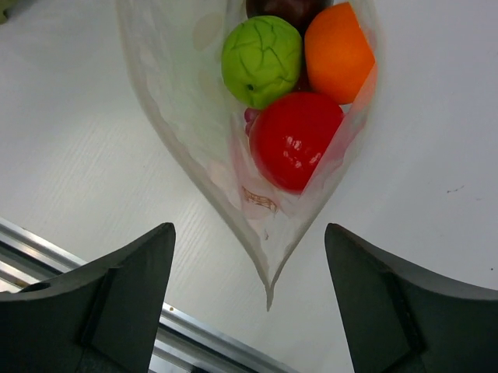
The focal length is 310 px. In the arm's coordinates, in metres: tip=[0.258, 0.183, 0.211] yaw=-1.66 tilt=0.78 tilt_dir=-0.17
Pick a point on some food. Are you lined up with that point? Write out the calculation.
Food: pixel (261, 54)
Where the gripper would land if lowered straight down: (236, 190)
Error right in the picture ≈ 0.017 m
Error up in the picture ≈ 0.112 m
Picture right, in the arm's axes = (cos(yaw), sin(yaw)) = (cos(-1.66), sin(-1.66)) = (-0.089, -0.996)
Picture up, in the arm's axes = (-sin(yaw), cos(yaw)) = (0.996, -0.089)
Move = error right · picture right + error up · picture up = 0.017 · (-0.089, -0.996) + 0.112 · (0.996, -0.089) = (0.110, -0.027) m
New position = tip + move = (0.258, 0.183) + (0.110, -0.027) = (0.368, 0.156) m
Length of the move = √(0.110² + (-0.027)²) = 0.113 m
Lined up (within 0.02 m)? 0.113 ≥ 0.02, so no
